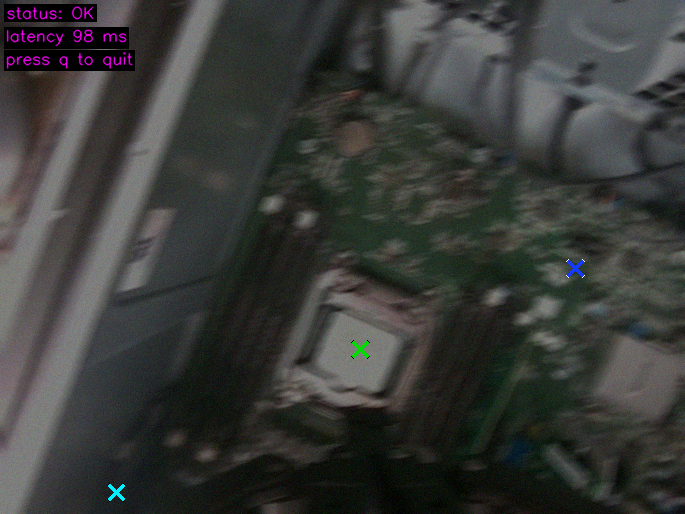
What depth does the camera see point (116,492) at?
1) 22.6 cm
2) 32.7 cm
1
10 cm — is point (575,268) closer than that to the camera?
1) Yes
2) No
2
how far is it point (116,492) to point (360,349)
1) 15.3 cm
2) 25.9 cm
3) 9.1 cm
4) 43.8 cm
1
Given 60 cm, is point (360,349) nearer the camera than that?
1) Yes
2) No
1
